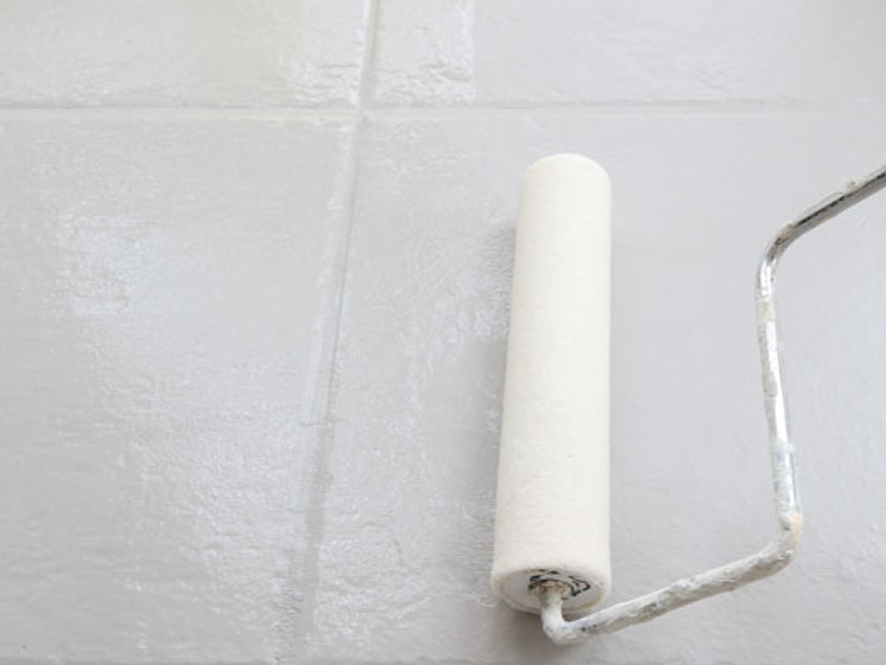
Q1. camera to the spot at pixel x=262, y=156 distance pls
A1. 0.683m

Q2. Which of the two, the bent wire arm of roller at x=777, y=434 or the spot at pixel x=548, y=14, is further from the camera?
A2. the spot at pixel x=548, y=14

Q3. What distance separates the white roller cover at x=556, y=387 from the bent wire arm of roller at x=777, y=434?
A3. 0.084m

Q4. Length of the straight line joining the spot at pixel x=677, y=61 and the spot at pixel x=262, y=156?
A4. 0.206m

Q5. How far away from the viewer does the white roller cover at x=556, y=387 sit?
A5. 0.547m

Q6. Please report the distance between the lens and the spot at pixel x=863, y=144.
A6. 0.677m

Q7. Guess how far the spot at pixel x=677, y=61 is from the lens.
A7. 0.717m

